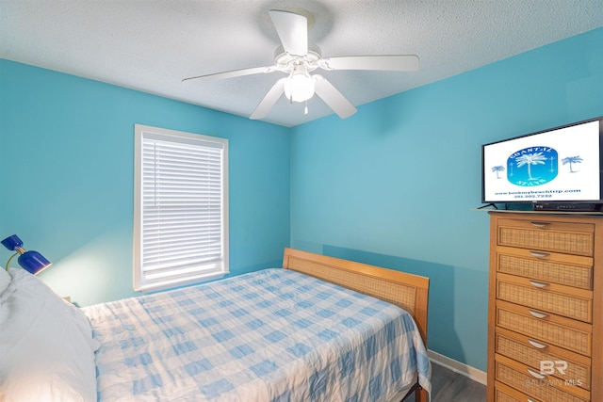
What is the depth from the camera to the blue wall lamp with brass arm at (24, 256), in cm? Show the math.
Edge pixels: (0, 241), (41, 272)
Real span across the view ~ 34.0 cm
Span in pixels = sqrt((41 - 0)**2 + (272 - 241)**2) = 51 px
Focal length ~ 260 px
Distance from the camera = focal length * real span / span in pixels = 260 * 34.0 / 51 = 173.3 cm
